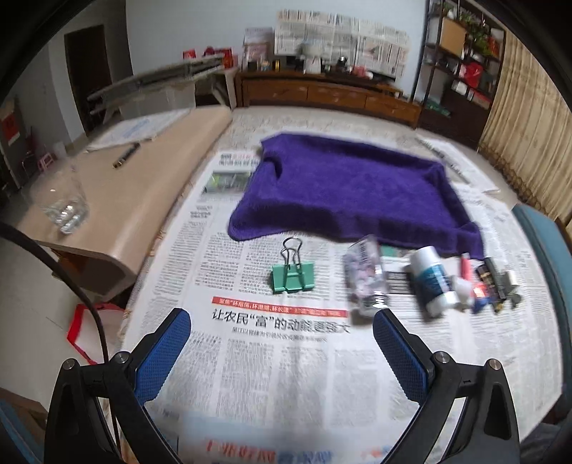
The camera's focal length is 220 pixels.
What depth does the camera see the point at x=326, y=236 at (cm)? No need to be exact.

The point at x=326, y=236 sits about 26 centimetres away.

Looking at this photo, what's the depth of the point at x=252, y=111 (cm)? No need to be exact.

It's roughly 168 centimetres from the lens.

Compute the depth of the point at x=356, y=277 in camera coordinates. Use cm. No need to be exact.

Estimated at 20 centimetres.

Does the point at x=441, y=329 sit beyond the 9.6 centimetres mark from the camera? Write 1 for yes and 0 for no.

1

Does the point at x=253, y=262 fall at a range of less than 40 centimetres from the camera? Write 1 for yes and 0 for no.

1

